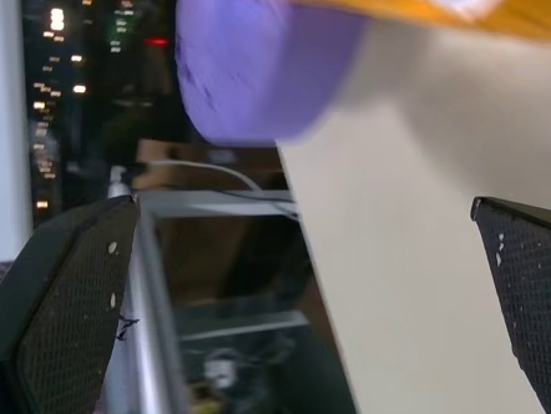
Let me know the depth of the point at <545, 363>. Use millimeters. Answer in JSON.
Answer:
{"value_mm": 81}
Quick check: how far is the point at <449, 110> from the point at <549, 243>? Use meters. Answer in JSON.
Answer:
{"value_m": 0.071}
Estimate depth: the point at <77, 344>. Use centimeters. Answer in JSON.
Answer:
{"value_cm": 7.3}
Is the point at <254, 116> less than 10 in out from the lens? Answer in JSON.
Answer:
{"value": true}
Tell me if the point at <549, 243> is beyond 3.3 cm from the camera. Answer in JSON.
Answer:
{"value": true}
